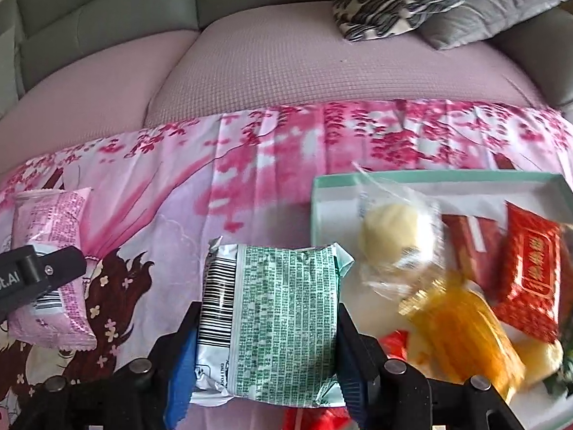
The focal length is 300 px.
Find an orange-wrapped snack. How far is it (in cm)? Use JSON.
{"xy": [459, 325], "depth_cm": 14.5}
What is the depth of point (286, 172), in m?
0.289
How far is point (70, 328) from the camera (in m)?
0.124
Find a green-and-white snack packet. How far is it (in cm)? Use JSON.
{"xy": [268, 325], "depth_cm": 9.9}
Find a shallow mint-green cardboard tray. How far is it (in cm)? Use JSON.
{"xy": [322, 182], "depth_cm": 24.4}
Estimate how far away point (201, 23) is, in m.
0.749
